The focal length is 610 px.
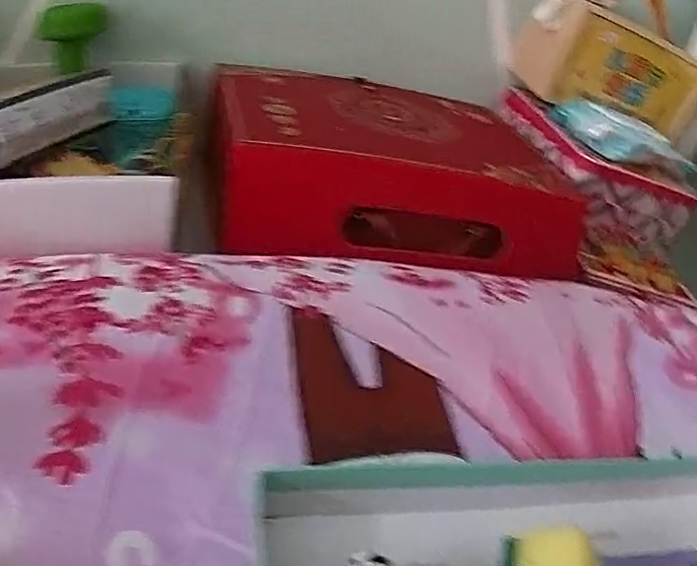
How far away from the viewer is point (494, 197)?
0.518 metres

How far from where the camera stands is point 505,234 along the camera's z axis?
0.532 metres

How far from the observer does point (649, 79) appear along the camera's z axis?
64.1 centimetres

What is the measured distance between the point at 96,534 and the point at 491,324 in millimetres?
269

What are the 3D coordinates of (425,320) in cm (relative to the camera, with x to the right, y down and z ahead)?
(4.7, 2.3, 37.1)

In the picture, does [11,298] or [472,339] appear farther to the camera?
[472,339]

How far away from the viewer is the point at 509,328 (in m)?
0.386

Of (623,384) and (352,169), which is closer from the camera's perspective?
(623,384)

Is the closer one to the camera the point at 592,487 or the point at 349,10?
the point at 592,487

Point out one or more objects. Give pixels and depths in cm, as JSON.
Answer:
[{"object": "pink floral cloth", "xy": [134, 405], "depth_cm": 26.9}, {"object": "red gift box", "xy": [390, 169], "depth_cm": 48.4}]

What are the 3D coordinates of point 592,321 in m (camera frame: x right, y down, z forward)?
(0.177, 0.022, 0.419)

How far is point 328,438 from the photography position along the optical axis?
28.0cm

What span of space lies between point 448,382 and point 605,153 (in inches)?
15.13

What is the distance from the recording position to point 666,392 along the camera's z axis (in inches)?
14.66

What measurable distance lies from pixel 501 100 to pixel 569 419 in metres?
0.522

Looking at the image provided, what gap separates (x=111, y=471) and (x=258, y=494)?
0.074m

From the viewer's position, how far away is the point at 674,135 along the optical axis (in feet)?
2.267

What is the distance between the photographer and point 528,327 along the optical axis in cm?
39.1
